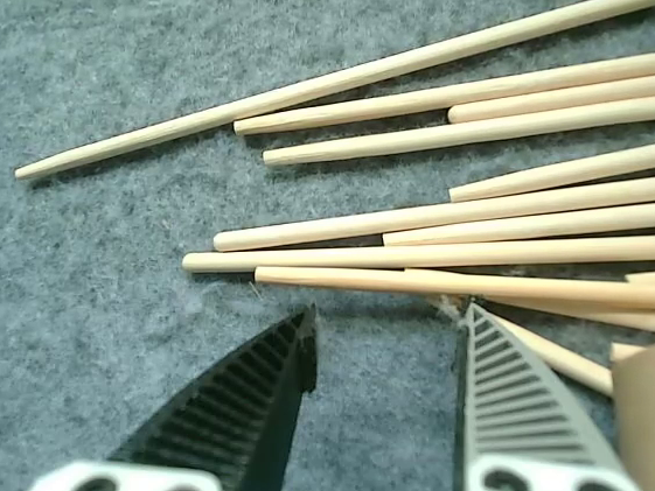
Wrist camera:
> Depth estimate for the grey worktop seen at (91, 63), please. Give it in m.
0.174 meters
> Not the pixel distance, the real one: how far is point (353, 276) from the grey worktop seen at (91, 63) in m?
0.115 meters
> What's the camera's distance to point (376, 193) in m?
0.145 meters
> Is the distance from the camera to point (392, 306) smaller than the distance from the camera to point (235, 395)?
no
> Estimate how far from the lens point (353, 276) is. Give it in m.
0.133 meters
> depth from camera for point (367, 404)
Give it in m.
0.139 meters
